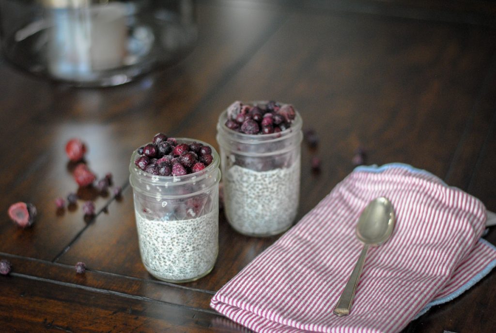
**Range to the spoon handle? In millimetres, please. No need to be exact. Number only.**
828

**How much distance lies between the mason jar located at (177, 220) and the spoon handle located at (350, 286), point to point? In millimetres, please. No need to be exact. Number only.**
148

**From the camera, how far is the jar rim located at (176, 179)? In millimetres, please. No need to be exact. Number only.**
812

**depth from camera for the white chia pudding layer located at (178, 246)
In millimetres, please. No need to be exact. Number only.**
842

**Less than 490 mm between the lens and point (428, 124)? (yes/no)**
no

**Say the depth of the mason jar located at (177, 220). In millimetres, please. No need to be exact. Number only.**
831

